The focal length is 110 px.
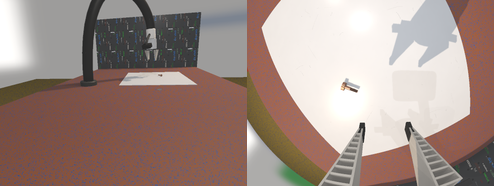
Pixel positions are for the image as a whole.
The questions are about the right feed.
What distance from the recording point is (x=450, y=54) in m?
0.151

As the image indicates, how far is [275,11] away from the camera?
13.4 cm

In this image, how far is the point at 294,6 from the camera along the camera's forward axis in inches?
5.26

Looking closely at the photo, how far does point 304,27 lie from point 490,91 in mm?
458

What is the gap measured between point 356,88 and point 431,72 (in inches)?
5.34

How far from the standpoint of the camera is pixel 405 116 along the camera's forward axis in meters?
0.211

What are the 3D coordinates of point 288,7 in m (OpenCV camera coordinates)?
(-0.175, -0.171, 0.134)

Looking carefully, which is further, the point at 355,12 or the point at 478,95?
the point at 478,95

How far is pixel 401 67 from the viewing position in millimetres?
172

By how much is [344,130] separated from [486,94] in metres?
0.375

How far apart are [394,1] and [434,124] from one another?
0.840 ft

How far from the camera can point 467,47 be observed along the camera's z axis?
140 millimetres

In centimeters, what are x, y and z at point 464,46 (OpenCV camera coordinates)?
(17.7, -8.6, 14.0)

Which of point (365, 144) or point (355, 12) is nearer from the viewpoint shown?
point (355, 12)

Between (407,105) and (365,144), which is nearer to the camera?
(407,105)

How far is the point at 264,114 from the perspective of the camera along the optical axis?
60.66 inches

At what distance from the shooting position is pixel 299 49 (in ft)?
0.565

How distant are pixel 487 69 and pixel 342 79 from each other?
0.327 meters

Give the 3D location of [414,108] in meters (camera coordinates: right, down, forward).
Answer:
(0.085, 0.032, 0.202)

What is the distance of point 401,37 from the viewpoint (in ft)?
0.495

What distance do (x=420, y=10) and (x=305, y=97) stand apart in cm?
27.8
